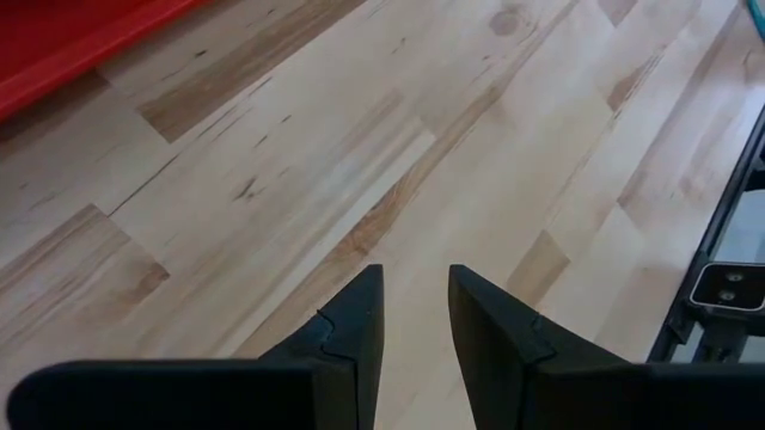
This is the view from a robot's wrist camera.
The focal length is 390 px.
What direction, left or right, puts the gripper in line with the red tray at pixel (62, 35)? Tell me briefly.
My answer: left.
Along the approach vector, what's the offset from the TCP to the red tray? Tell me briefly.
83 millimetres in the pointing direction.
Self-check: in my camera frame, up or down to aim at the red tray? Answer in a sentence.
Camera frame says up.
